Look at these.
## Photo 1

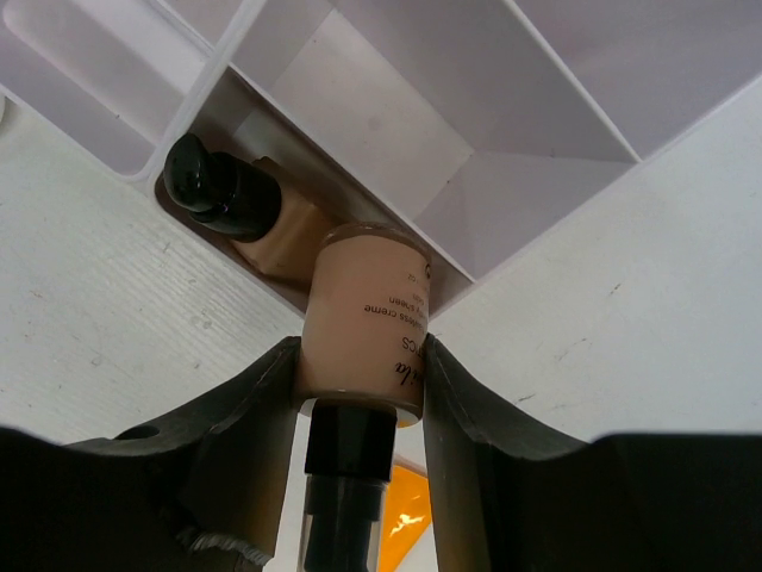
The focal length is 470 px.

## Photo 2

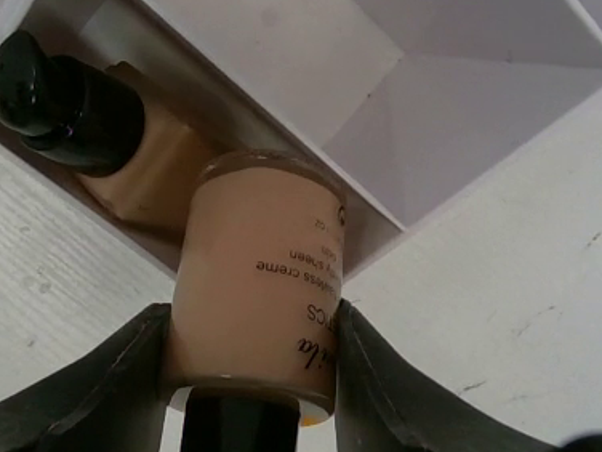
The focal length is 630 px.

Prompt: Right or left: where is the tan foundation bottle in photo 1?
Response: left

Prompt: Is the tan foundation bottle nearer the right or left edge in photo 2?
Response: left

